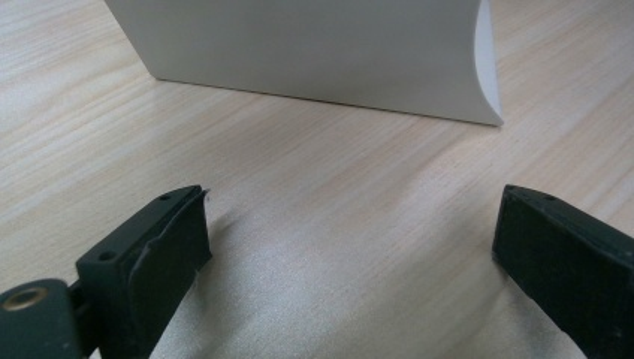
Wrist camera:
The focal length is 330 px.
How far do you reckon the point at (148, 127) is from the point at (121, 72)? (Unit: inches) 1.4 inches
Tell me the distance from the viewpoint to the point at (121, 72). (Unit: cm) 13.8 centimeters
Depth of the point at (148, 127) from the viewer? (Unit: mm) 124 millimeters
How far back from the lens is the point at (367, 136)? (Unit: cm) 12.3 centimeters
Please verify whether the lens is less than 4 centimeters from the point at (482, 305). no
